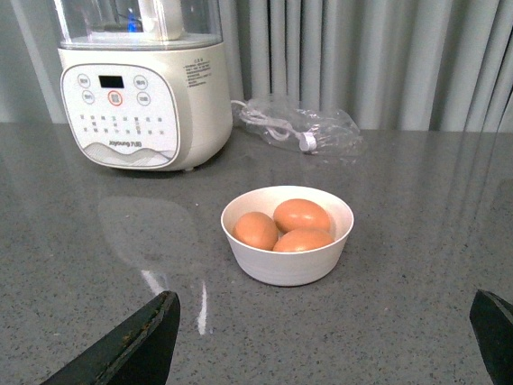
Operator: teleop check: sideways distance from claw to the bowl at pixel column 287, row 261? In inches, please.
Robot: left by 0.4 in
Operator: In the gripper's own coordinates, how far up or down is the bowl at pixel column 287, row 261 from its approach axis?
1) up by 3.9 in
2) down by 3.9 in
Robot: 2
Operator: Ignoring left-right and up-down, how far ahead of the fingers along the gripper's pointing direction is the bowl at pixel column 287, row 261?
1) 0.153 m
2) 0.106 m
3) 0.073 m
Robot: 1
